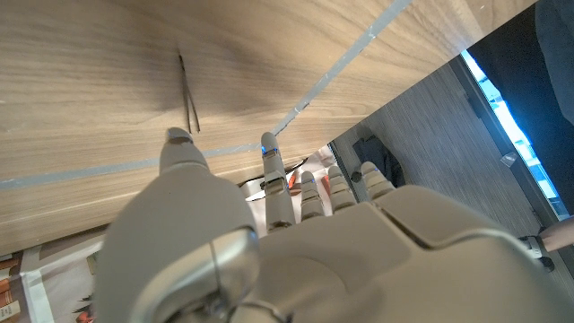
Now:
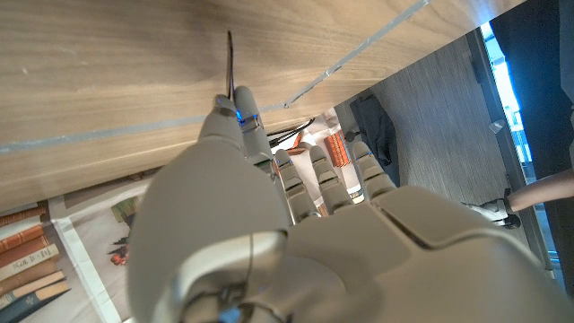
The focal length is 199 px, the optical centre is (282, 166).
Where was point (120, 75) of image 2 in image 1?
[51, 114]
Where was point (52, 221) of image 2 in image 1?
[21, 274]
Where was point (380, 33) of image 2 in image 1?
[337, 68]
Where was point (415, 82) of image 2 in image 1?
[414, 121]
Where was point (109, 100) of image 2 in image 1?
[50, 140]
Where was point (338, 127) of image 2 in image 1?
[335, 167]
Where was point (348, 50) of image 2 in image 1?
[308, 86]
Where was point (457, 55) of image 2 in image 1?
[452, 93]
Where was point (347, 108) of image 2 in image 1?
[350, 149]
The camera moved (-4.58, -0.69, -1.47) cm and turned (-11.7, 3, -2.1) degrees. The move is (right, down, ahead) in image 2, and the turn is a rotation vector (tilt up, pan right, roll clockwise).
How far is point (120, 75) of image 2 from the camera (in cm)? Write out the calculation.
Match in image 1: (51, 114)
Lens distortion: small, but non-square pixels can throw off triangulation
Depth ≈ 11.6 cm
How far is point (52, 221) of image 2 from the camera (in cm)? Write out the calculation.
Match in image 1: (21, 274)
Lens distortion: small, but non-square pixels can throw off triangulation
Depth ≈ 31.2 cm
